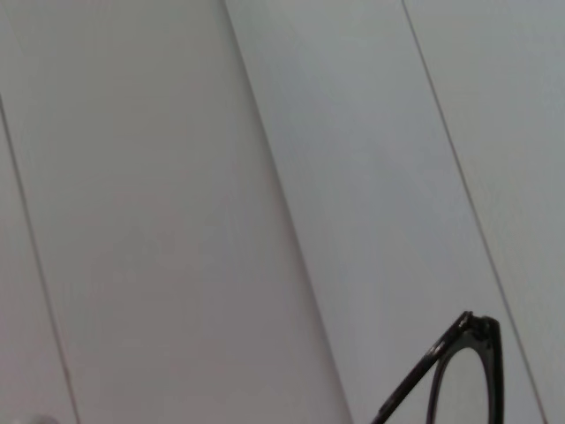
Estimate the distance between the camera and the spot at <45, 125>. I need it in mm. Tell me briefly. 610 mm.
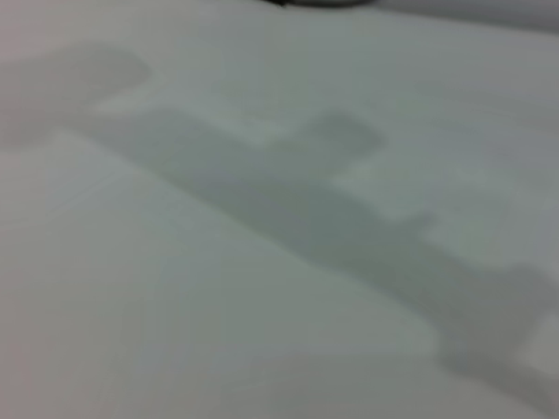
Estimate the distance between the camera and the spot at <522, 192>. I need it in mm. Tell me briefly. 490 mm.
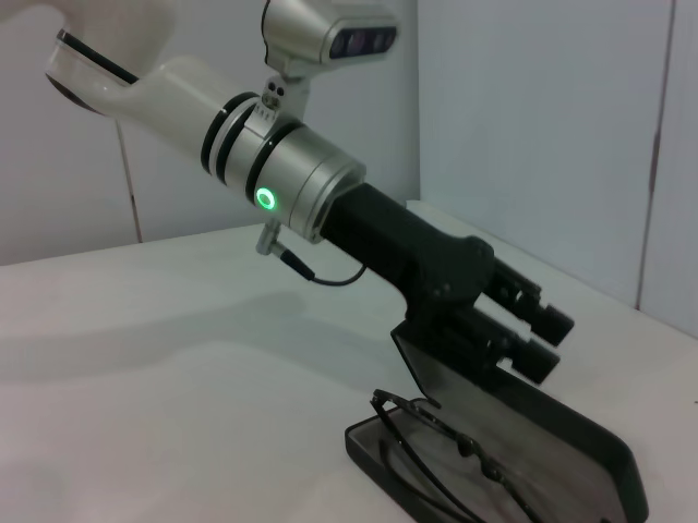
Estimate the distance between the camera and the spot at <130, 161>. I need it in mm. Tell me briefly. 815 mm.
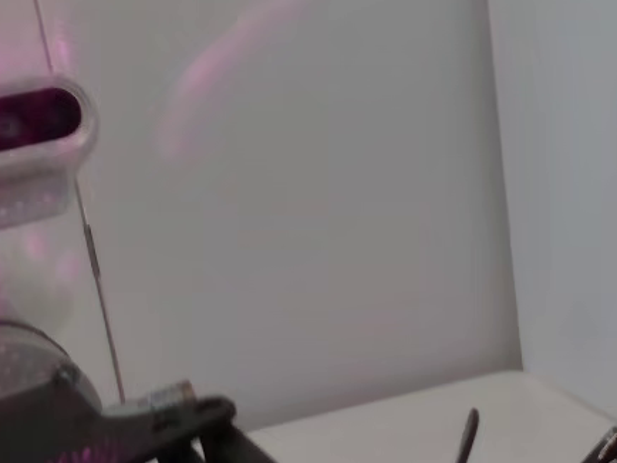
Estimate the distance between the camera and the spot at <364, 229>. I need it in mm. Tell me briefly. 864 mm.
